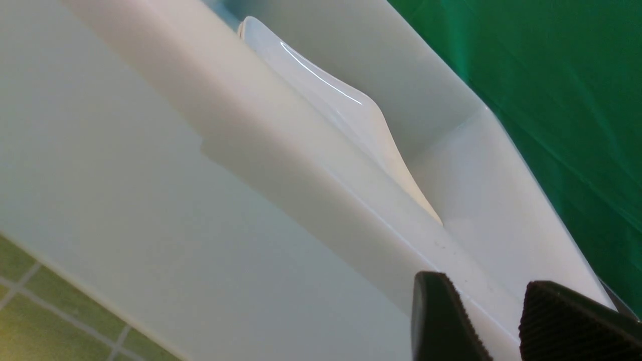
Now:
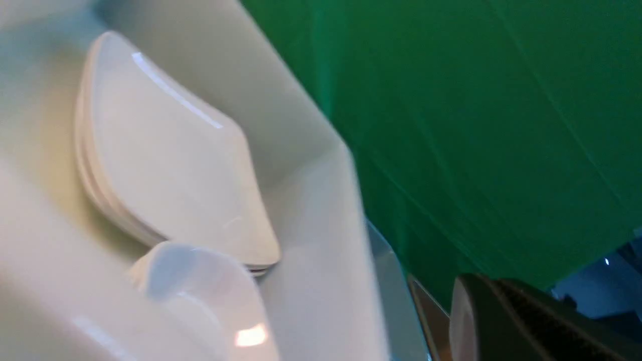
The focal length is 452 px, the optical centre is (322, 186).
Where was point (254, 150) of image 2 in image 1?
[390, 125]
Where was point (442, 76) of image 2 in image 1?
[597, 16]
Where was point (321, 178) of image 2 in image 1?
[470, 144]
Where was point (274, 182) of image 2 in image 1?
[413, 157]
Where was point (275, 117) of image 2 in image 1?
[411, 86]
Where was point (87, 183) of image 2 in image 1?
hidden
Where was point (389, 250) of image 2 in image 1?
hidden
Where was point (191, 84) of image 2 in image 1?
[323, 63]
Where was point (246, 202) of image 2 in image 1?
[392, 176]
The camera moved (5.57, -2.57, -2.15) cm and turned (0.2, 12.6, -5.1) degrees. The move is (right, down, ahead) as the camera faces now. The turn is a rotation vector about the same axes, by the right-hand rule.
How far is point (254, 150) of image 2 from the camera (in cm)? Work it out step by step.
Match in image 1: (390, 125)
Lens distortion: small
With the camera's turn undone = (390, 125) rotated by (-0.2, -12.6, 5.1) degrees = (295, 129)
Parallax in x = 295 − 254 = 41 px
Pixels from centre = 295 − 322 = -27 px
Depth = (focal length × move right − pixels from centre × move ahead) / parallax = (452 × 5.57 − (-27) × (-2.15)) / 41 = (2517.64 − 58.05) / 41 = 2459.59 / 41 = 60.0 cm
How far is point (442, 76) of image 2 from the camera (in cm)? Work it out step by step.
Match in image 1: (597, 16)
Lens distortion: small
With the camera's turn undone = (597, 16) rotated by (-0.2, -12.6, 5.1) degrees = (487, 53)
Parallax in x = 487 − 442 = 45 px
Pixels from centre = 487 − 322 = 165 px
Depth = (focal length × move right − pixels from centre × move ahead) / parallax = (452 × 5.57 − 165 × (-2.15)) / 45 = (2517.64 − (-354.75)) / 45 = 2872.39 / 45 = 63.8 cm
